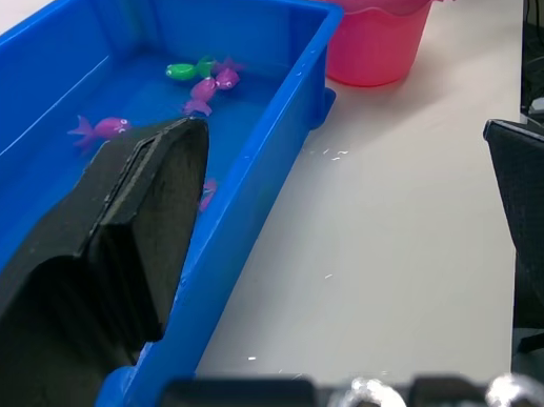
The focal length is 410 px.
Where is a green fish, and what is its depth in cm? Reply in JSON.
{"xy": [176, 70], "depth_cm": 32.6}
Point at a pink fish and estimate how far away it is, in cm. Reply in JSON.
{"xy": [202, 92], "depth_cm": 31.1}
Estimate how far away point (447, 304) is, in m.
0.23
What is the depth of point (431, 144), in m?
0.31
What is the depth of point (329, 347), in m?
0.21
